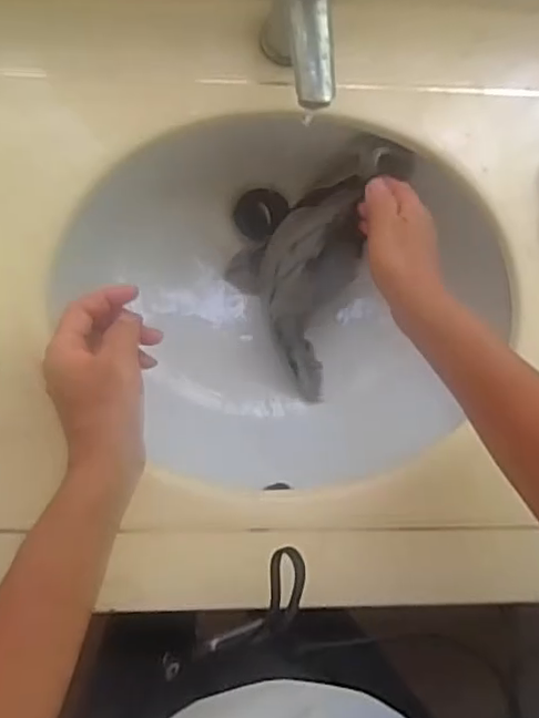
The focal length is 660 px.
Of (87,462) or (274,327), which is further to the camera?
(274,327)

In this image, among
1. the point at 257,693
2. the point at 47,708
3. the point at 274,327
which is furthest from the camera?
the point at 274,327

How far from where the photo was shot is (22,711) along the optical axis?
0.384 metres

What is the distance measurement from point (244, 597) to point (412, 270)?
0.309m

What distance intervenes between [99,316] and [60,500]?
0.129m

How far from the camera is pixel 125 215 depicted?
25.89 inches

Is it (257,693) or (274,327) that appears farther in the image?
(274,327)

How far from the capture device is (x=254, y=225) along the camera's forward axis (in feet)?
2.375

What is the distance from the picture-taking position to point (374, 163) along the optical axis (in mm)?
588

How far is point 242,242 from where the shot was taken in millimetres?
726

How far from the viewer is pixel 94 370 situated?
0.443 m

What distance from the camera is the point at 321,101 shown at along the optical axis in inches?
17.53

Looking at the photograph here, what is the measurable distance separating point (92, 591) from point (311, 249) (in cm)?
35.6

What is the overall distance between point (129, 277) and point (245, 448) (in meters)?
0.210

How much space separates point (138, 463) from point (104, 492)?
0.030 meters

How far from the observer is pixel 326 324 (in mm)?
699

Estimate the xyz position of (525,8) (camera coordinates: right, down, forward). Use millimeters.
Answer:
(229, -315, 562)

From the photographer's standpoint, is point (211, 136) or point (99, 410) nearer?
point (99, 410)

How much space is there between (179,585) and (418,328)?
0.965 ft

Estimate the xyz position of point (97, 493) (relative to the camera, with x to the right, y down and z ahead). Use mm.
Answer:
(-111, 84, 432)

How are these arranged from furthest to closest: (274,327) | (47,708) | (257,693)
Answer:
(274,327), (257,693), (47,708)

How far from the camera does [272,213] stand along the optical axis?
28.35 inches

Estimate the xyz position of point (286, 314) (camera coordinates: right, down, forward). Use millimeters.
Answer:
(16, -47, 652)
